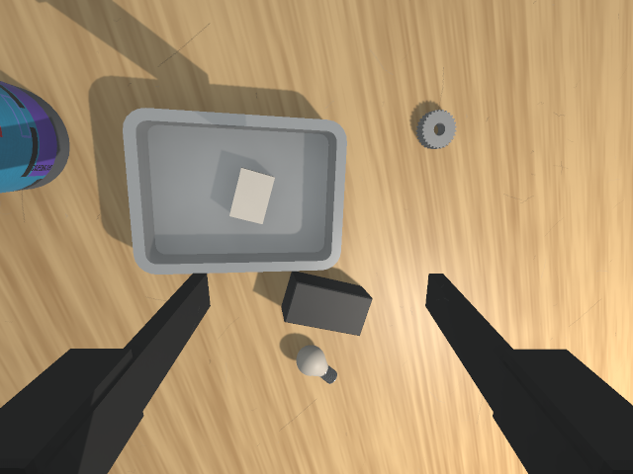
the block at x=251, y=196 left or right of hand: left
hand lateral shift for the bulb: 2 mm left
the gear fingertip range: 178 mm
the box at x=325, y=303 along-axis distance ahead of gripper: 84 mm
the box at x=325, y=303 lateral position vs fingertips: 6 mm right
